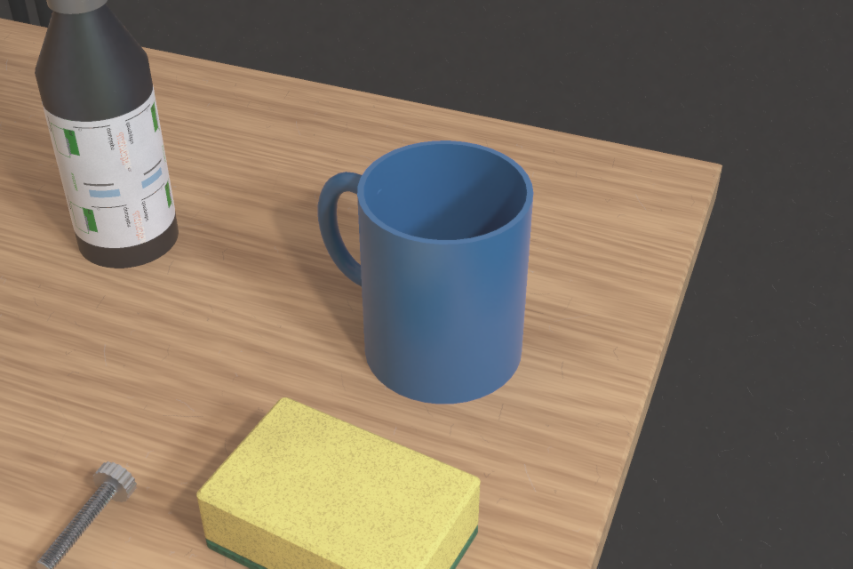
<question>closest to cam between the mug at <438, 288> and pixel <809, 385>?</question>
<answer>mug at <438, 288></answer>
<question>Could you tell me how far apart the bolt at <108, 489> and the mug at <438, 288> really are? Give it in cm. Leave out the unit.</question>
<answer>17.4</answer>
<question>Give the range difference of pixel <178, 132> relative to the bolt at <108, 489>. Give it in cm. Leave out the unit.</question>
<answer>24.4</answer>
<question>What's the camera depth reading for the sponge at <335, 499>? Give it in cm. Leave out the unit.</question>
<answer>48.6</answer>
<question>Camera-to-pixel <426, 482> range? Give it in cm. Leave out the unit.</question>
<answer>49.3</answer>
